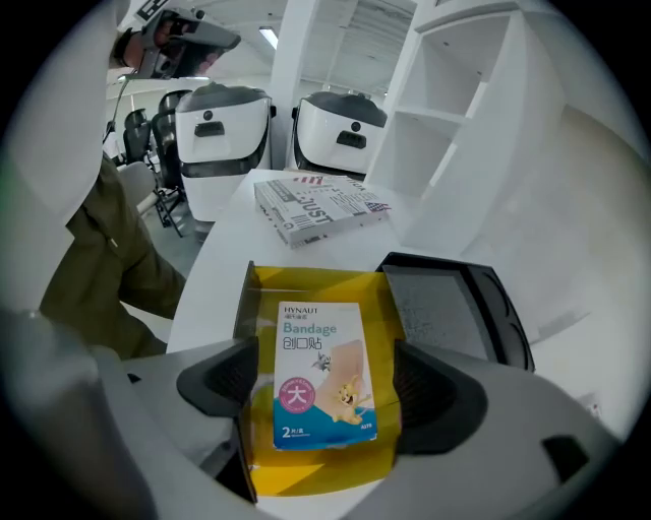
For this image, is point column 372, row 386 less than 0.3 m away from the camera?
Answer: Yes.
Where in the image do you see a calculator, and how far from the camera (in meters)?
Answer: Not in the image.
